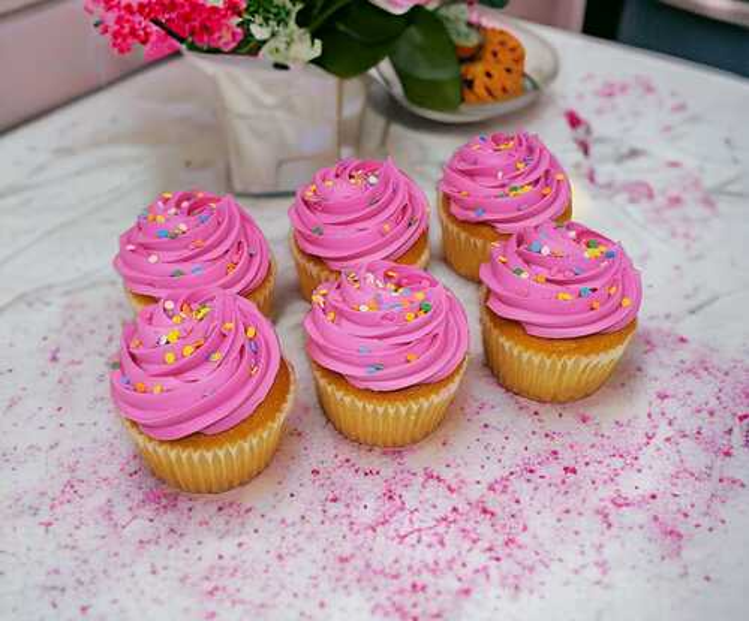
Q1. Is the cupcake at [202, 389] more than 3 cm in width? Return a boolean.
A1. true

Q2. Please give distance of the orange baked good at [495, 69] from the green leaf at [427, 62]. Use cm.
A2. about 5 cm

